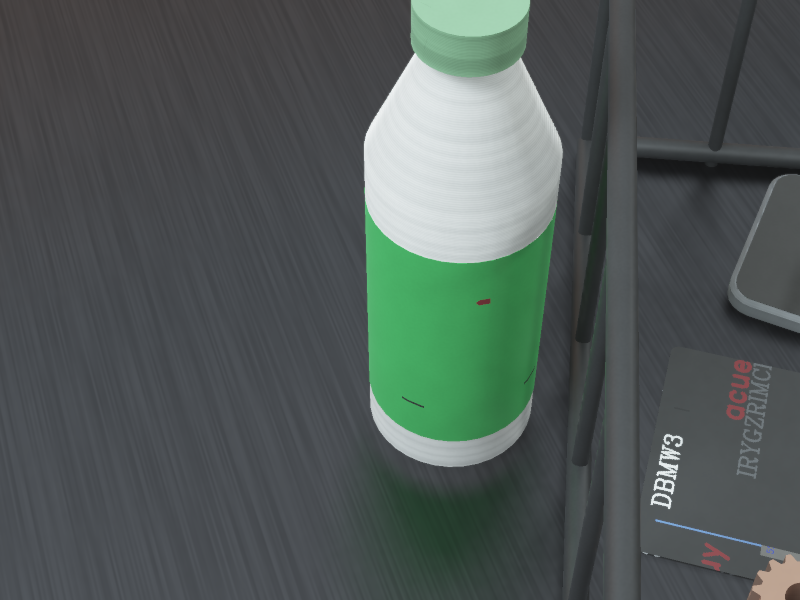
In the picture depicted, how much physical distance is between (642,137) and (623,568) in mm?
286

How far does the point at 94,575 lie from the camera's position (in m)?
0.437

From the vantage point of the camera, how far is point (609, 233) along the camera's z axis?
365mm

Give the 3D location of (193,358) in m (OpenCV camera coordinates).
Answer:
(-0.073, 0.021, 0.493)

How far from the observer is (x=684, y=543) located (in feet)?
1.456

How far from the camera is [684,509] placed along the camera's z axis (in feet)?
1.483

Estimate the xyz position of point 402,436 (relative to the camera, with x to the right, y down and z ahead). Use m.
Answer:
(0.001, 0.045, 0.460)

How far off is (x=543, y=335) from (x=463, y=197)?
0.141 meters

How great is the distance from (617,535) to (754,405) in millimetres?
190

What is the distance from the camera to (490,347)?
41.7cm

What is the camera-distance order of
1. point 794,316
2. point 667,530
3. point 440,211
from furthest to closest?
point 794,316
point 667,530
point 440,211

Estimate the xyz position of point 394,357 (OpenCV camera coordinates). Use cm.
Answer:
(-0.2, 1.8, 43.1)

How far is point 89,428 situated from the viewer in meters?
0.473

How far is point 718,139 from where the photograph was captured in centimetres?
54.4

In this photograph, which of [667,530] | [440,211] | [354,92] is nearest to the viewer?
[440,211]

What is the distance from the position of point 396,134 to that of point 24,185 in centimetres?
22.9

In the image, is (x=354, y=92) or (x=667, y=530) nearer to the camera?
(x=667, y=530)

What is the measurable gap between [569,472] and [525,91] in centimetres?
14.2

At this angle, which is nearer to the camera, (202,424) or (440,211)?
(440,211)

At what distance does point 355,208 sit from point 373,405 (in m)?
0.101

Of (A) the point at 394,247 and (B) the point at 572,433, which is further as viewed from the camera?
(B) the point at 572,433

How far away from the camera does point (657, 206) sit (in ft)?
1.775

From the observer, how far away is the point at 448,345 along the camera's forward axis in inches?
16.29
